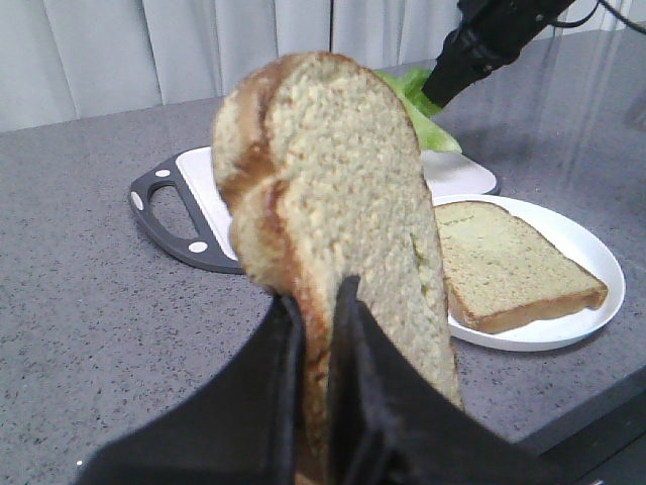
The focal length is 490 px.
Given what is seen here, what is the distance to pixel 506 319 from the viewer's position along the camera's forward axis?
1.121 ft

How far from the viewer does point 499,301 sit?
1.138 feet

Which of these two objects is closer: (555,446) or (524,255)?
(555,446)

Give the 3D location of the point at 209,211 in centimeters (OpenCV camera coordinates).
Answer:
(-10.9, -0.8, 47.3)

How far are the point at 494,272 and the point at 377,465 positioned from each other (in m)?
0.329

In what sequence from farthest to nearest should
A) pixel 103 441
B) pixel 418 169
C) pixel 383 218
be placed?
pixel 103 441 → pixel 418 169 → pixel 383 218

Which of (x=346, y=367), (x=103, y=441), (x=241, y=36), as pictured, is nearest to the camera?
(x=346, y=367)

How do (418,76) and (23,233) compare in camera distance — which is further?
(418,76)

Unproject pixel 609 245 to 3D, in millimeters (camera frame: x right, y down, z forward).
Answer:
(250, 22, 437)

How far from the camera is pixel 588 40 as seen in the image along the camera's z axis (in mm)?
997

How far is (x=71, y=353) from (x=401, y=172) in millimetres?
285

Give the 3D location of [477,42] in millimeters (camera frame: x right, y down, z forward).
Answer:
(136, -156, 440)

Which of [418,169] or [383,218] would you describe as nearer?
[383,218]

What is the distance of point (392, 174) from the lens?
157 millimetres

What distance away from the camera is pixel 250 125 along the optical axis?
0.117 meters

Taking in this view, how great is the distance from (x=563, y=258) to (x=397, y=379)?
35.4 centimetres

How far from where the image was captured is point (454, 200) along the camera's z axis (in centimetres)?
46.0

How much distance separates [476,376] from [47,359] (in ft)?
0.933

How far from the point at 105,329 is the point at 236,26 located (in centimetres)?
51.0

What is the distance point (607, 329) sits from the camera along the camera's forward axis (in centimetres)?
35.4

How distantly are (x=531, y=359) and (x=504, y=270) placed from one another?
6.9 centimetres

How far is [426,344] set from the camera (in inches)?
6.13

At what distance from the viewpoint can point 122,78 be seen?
679 mm
